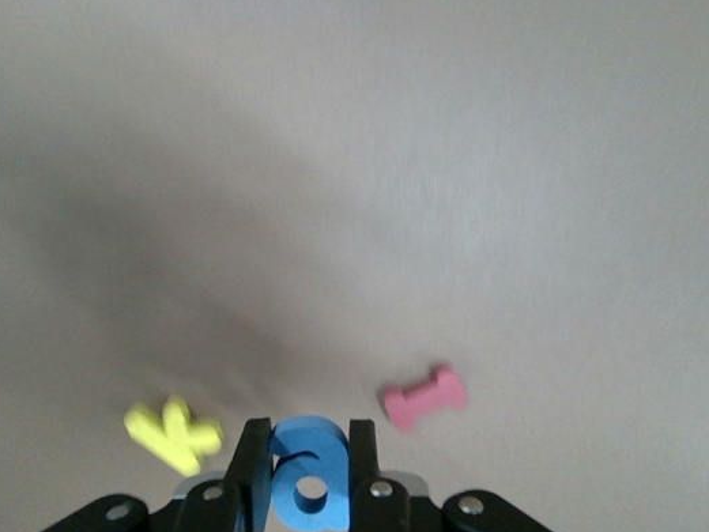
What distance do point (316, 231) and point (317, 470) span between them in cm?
8.7

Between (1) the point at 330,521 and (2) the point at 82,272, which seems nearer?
(1) the point at 330,521

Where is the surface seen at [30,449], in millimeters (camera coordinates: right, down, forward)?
(-129, 73, 206)

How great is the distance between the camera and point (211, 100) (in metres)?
0.187

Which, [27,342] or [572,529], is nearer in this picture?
[27,342]

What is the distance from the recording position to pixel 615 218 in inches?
8.02

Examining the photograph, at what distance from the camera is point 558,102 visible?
19.5 cm

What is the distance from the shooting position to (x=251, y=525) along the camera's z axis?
0.125 metres

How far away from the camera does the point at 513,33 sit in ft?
0.620

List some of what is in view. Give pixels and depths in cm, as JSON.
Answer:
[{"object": "blue letter", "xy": [308, 474], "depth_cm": 14.5}]

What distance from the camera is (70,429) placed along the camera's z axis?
20.6 cm

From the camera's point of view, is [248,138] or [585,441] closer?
[248,138]

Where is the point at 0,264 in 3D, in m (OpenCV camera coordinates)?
(-0.132, -0.001, 0.193)

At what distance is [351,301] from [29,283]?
0.122m

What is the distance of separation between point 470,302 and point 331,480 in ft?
0.298

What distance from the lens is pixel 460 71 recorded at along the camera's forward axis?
190 millimetres

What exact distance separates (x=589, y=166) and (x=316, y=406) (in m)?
0.140

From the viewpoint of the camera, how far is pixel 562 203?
0.202 meters
